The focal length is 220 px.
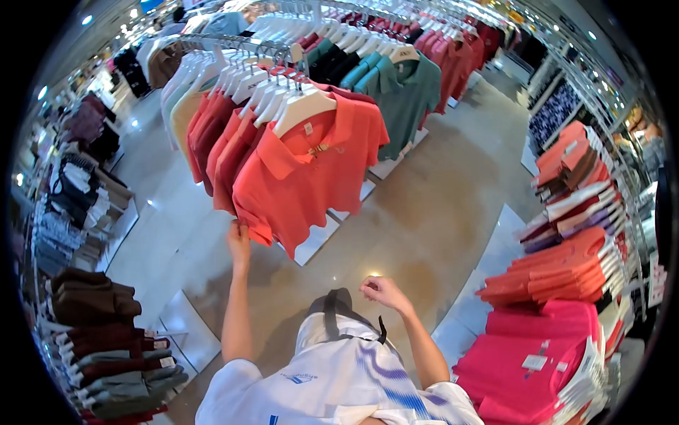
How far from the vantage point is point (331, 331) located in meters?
0.51

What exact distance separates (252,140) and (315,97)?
0.489 ft

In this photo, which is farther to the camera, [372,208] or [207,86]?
[372,208]

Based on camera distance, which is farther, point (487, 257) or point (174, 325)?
point (487, 257)

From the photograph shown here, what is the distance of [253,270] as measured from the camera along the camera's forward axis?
1398 millimetres

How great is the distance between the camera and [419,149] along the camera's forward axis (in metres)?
2.15

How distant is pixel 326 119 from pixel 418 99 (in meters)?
0.50

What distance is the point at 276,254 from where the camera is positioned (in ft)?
4.78

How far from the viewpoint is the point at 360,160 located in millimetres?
640

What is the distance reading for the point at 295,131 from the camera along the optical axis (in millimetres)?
411

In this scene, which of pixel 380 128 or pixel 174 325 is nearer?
pixel 380 128

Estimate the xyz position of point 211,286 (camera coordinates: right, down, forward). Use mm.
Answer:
(-1054, 557, 1440)

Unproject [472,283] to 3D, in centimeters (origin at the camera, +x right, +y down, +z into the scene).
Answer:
(106.6, 55.8, 152.0)

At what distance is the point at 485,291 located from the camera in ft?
2.94

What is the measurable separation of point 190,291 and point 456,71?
243.2 centimetres

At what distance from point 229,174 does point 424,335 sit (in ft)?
1.80

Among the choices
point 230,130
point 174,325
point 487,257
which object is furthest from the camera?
point 487,257

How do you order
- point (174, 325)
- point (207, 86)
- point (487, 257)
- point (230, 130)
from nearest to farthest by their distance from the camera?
point (230, 130), point (207, 86), point (174, 325), point (487, 257)

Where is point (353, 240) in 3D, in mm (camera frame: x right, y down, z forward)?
(72, 180, 1605)

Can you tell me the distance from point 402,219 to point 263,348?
4.700 ft

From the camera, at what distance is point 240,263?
1.433 feet

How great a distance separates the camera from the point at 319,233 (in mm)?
1602

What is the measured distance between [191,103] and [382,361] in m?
0.88
